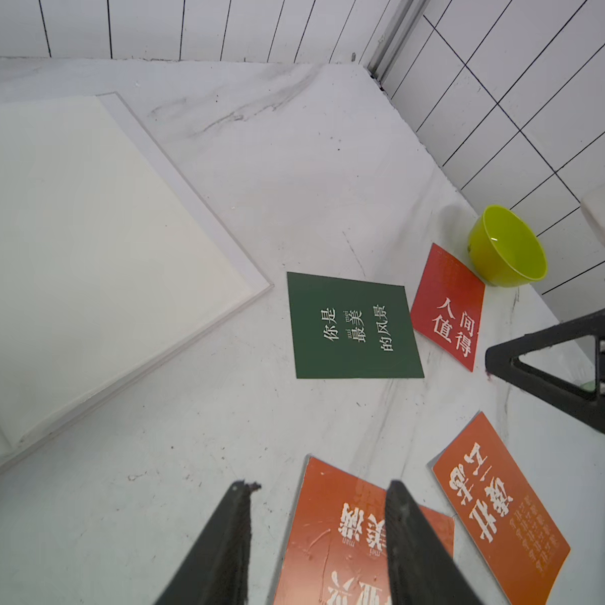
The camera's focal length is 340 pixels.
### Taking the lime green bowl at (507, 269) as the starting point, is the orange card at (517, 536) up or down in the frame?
down

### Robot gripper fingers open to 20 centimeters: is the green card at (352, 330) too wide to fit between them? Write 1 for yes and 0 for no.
0

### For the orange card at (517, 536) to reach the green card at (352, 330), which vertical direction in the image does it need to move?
up

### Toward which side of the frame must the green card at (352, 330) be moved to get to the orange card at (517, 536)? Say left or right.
right

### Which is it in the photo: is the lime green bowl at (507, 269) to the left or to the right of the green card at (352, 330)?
right

